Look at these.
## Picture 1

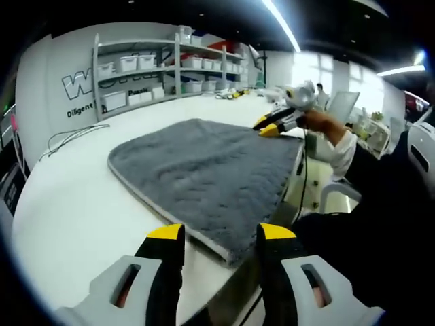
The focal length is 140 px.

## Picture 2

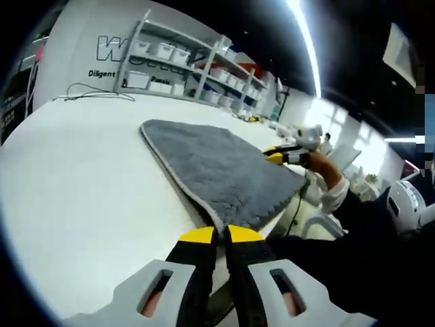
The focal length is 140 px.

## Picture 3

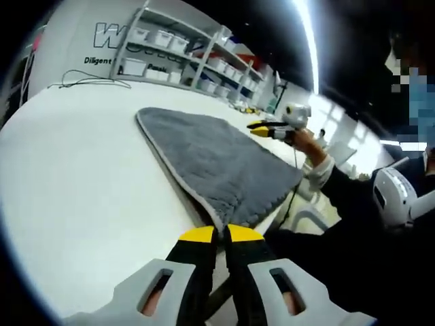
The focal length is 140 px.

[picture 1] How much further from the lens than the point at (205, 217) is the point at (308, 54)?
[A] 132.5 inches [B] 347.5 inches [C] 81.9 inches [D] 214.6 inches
[A]
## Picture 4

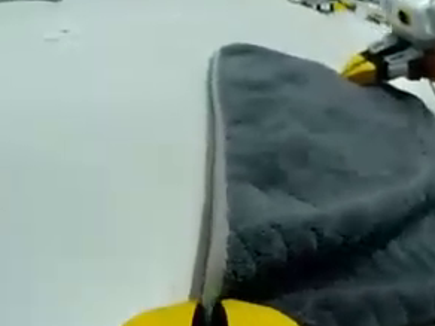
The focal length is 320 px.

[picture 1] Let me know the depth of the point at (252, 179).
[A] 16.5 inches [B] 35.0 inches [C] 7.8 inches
[C]
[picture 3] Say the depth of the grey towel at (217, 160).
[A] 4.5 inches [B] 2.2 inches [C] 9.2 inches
[C]
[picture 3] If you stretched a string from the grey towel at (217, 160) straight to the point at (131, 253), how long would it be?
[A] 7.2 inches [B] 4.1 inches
[A]
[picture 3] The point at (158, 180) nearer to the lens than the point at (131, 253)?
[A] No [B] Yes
[A]
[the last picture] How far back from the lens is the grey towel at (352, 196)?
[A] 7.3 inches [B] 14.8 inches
[A]
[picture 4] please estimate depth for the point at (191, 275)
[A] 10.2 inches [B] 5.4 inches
[B]
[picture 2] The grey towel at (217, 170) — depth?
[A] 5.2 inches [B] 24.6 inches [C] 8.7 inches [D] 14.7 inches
[C]
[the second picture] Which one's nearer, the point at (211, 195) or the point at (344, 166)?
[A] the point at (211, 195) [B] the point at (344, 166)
[A]
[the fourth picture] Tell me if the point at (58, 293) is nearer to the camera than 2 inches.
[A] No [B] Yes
[A]
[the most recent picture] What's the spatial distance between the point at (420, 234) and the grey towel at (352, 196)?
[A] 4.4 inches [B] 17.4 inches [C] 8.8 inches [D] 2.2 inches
[D]
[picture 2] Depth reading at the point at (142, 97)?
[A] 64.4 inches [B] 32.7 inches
[B]
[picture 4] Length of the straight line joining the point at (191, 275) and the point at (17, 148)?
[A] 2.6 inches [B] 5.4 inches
[B]
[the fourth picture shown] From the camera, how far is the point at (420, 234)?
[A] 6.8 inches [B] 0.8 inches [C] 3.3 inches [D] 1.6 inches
[A]
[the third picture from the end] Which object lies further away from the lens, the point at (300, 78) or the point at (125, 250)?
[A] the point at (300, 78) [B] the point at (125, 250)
[A]
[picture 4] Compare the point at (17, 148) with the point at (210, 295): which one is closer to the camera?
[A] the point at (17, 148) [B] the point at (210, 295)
[B]
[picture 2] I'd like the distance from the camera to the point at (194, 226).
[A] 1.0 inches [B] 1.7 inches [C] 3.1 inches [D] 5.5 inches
[D]
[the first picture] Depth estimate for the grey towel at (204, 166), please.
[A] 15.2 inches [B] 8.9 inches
[B]
